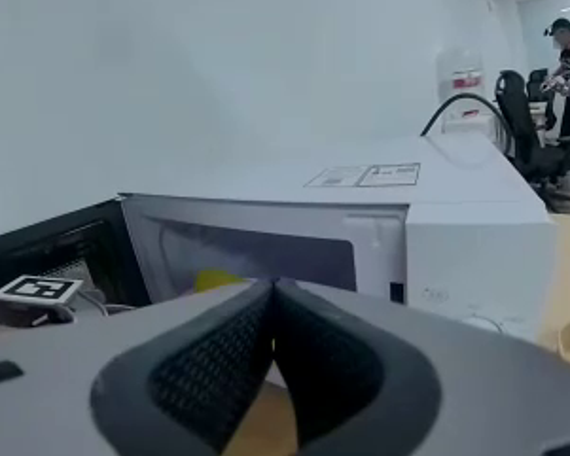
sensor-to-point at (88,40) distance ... 43.8 cm
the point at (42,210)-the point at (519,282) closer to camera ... the point at (519,282)
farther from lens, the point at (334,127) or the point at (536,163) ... the point at (536,163)
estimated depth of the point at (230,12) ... 61.4 cm
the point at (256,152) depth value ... 78.5 cm
